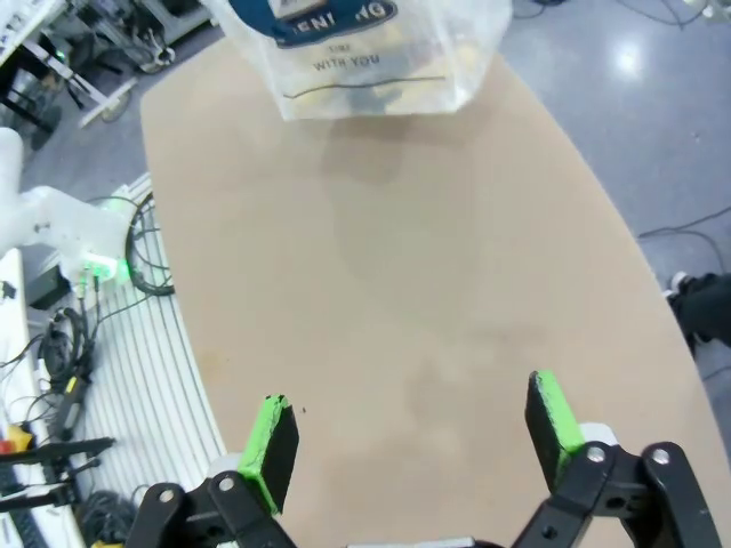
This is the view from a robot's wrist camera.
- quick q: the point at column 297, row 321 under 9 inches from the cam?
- No
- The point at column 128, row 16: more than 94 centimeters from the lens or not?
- Yes
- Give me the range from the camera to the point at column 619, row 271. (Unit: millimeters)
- 434 millimeters
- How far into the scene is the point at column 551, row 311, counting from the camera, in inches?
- 18 inches
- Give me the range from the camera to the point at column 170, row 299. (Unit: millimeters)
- 753 millimeters
